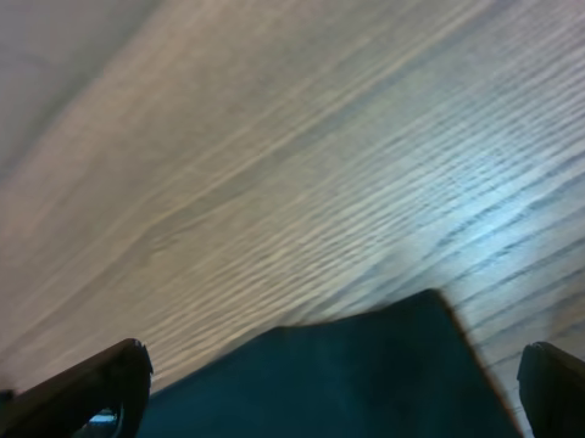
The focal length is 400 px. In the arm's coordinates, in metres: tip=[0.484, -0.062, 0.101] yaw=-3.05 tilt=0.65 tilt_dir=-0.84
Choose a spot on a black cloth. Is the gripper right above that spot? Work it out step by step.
Black cloth: pixel (371, 375)
Going straight down, the gripper lands at: (426, 304)
Offset right in the picture ≈ -0.029 m
Offset up in the picture ≈ -0.038 m
Picture right, in the arm's axes = (cos(yaw), sin(yaw)) = (cos(-3.05), sin(-3.05)) = (-0.996, -0.091)
Picture up, in the arm's axes = (-sin(yaw), cos(yaw)) = (0.091, -0.996)
Move = offset right * picture right + offset up * picture up = -0.029 * (-0.996, -0.091) + (-0.038) * (0.091, -0.996) = (0.025, 0.040) m
Target = tip + move = (0.484, -0.062) + (0.025, 0.040) = (0.509, -0.022) m
Length of the move = sqrt(0.025^2 + 0.040^2) = 0.047 m
Lined up (within 0.02 m)? 0.047 >= 0.02, so no
